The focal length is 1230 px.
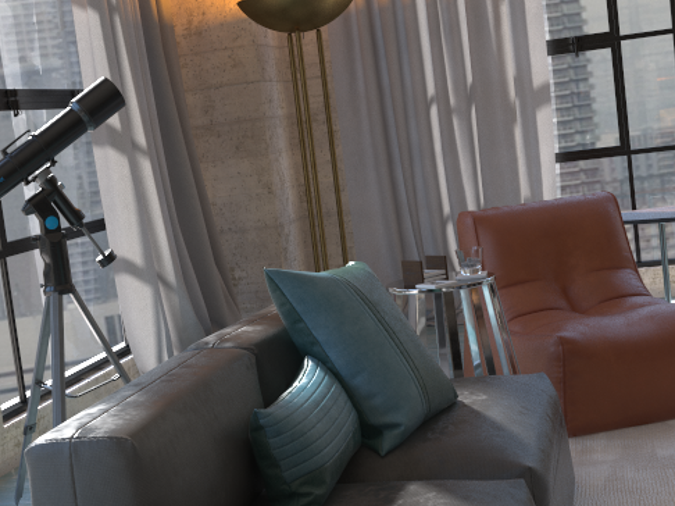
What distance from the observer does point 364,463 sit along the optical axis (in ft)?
9.45

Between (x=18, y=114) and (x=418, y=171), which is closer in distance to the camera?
(x=18, y=114)

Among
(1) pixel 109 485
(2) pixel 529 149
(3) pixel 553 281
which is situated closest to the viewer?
(1) pixel 109 485

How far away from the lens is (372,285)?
3.22 m

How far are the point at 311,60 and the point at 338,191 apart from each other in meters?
1.19

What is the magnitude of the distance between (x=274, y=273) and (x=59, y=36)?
308 centimetres

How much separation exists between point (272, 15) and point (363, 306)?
3237mm

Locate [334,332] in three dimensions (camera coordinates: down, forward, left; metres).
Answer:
(0.19, 2.97, 0.01)

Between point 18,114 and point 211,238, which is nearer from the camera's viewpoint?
point 18,114

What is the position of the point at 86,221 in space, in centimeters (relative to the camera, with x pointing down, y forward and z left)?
(-15, 574, 118)

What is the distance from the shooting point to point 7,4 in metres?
5.16

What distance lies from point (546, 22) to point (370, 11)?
98 centimetres

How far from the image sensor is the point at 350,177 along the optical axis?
7007mm

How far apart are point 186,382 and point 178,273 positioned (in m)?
3.37

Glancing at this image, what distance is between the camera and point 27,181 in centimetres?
382

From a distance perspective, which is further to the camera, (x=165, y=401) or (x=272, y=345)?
(x=272, y=345)

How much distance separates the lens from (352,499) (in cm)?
256

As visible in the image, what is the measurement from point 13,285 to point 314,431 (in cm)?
275

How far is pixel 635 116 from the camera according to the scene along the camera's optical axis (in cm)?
689

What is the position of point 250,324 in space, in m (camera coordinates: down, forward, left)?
(0.18, 3.11, 0.22)

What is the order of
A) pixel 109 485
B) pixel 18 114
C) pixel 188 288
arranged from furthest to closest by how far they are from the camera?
pixel 188 288
pixel 18 114
pixel 109 485

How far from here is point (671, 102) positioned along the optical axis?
22.4ft

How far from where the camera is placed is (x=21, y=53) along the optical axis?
17.2ft
